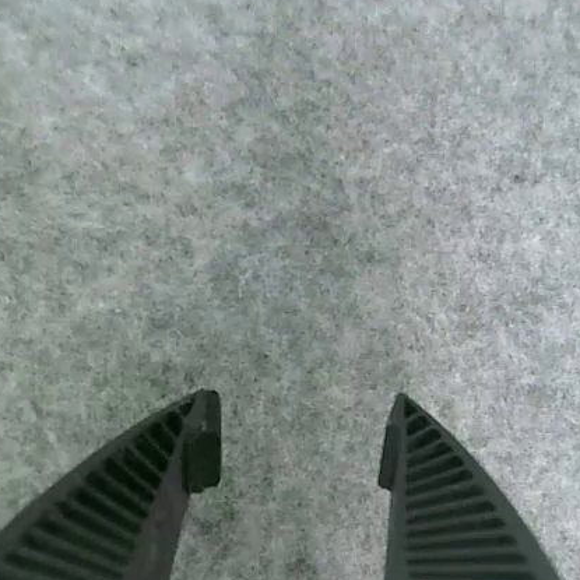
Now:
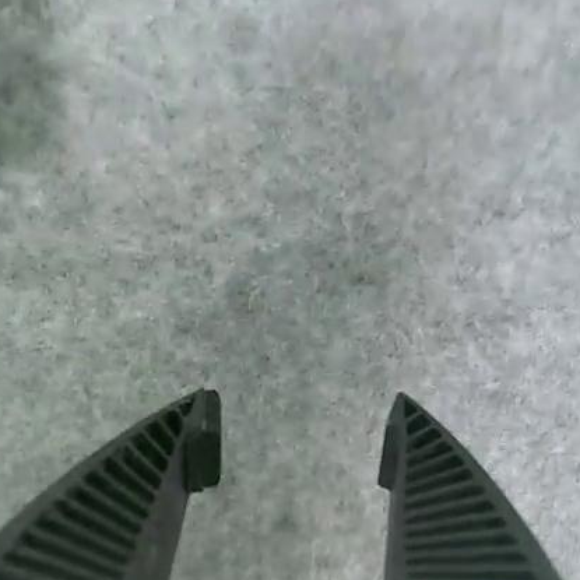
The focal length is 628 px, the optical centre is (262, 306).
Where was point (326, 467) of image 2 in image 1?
[344, 489]
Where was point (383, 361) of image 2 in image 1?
[404, 354]
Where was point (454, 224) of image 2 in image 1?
[472, 191]
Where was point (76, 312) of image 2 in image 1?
[19, 306]
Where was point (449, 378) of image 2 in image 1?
[480, 372]
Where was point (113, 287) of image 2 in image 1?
[67, 272]
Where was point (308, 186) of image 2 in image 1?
[302, 147]
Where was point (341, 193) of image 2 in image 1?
[341, 156]
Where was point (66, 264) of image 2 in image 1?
[4, 245]
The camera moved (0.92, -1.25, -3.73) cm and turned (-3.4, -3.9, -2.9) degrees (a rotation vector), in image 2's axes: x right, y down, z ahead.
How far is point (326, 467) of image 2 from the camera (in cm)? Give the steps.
Match in image 1: (344, 489)
Lens distortion: small
Corrected for the turn = (344, 489) rotated by (3.4, 3.9, 2.9) degrees = (378, 456)
Parallax in x = 378 - 326 = 52 px
Pixels from centre = 378 - 262 = 116 px
Depth = (focal length × move right - pixels from centre × move ahead) / parallax = (628 × 0.92 - 116 × (-3.73)) / 52 = (577.76 - (-432.68)) / 52 = 1010.44 / 52 = 19.4 cm
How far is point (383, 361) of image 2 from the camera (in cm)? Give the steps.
Match in image 1: (404, 354)
Lens distortion: small
Corrected for the turn = (404, 354) rotated by (3.4, 3.9, 2.9) degrees = (447, 325)
Parallax in x = 447 - 383 = 64 px
Pixels from centre = 447 - 262 = 185 px
Depth = (focal length × move right - pixels from centre × move ahead) / parallax = (628 × 0.92 - 185 × (-3.73)) / 64 = (577.76 - (-690.05)) / 64 = 1267.81 / 64 = 19.8 cm
